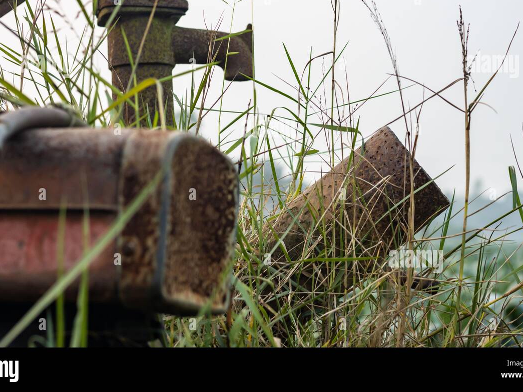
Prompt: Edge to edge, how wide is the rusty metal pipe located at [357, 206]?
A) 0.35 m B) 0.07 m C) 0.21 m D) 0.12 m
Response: C) 0.21 m

